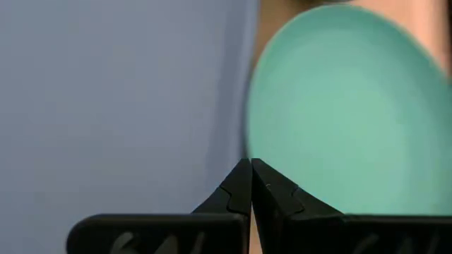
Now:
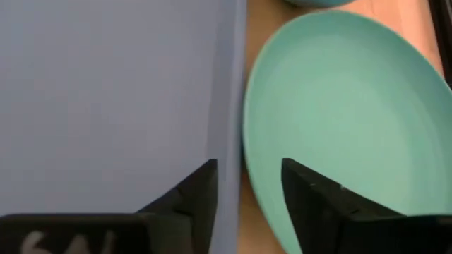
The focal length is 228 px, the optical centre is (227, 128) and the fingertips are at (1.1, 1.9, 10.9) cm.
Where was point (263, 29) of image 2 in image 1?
[274, 20]
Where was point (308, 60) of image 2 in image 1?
[313, 59]
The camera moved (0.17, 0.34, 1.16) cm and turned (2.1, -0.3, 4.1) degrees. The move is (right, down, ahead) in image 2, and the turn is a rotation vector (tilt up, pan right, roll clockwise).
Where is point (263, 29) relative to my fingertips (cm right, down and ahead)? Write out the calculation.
Match in image 1: (274, 20)
Lens distortion: small
Without the rotation = (274, 20) rotated by (-2.1, 0.3, -4.1) degrees = (267, 27)
Parallax in x = 267 − 263 = 4 px, too small to triangulate
Depth ≈ 22.0 cm
Right of the camera = (x − centre x) × depth ÷ focal length = (263 − 227) × 22.0 ÷ 228 = 3.5 cm
Down from the camera = (y − centre y) × depth ÷ focal length = (29 − 128) × 22.0 ÷ 228 = -9.6 cm
Offset = (right, down, depth) − fingertips = (3.5, -9.6, 22.0) − (1.1, 1.9, 10.9) = (2.4, -11.5, 11.1) cm
Is that point where the fingertips would close? no
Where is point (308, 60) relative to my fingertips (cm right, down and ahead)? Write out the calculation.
Match in image 1: (313, 59)
Lens distortion: small
Without the rotation = (313, 59) rotated by (-2.1, 0.3, -4.1) degrees = (309, 62)
Parallax in y = 62 − 60 = 2 px, too small to triangulate
Depth ≈ 22.0 cm
Right of the camera = (x − centre x) × depth ÷ focal length = (308 − 227) × 22.0 ÷ 228 = 7.8 cm
Down from the camera = (y − centre y) × depth ÷ focal length = (60 − 128) × 22.0 ÷ 228 = -6.6 cm
Offset = (right, down, depth) − fingertips = (7.8, -6.6, 22.0) − (1.1, 1.9, 10.9) = (6.7, -8.5, 11.1) cm
Is that point where the fingertips would close? no
